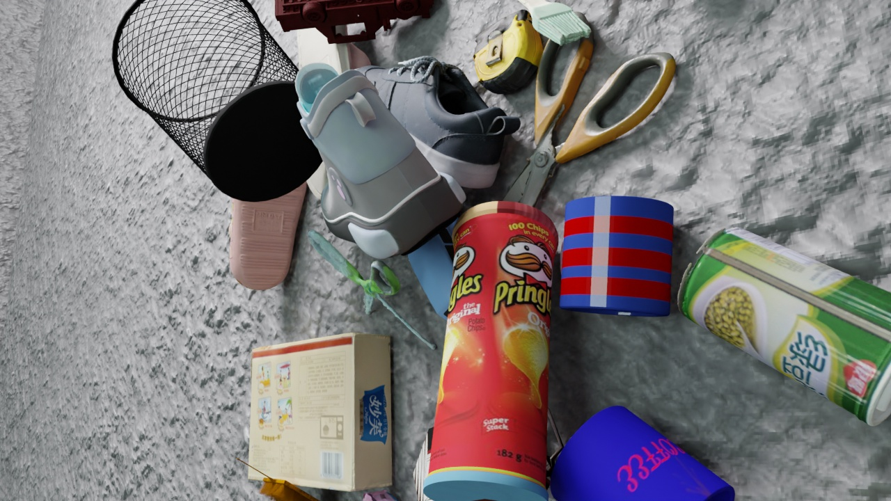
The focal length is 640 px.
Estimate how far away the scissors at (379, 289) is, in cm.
62.8
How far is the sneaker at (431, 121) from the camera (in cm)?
61.8
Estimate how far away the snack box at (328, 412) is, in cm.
70.5
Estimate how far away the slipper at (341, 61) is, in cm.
76.8
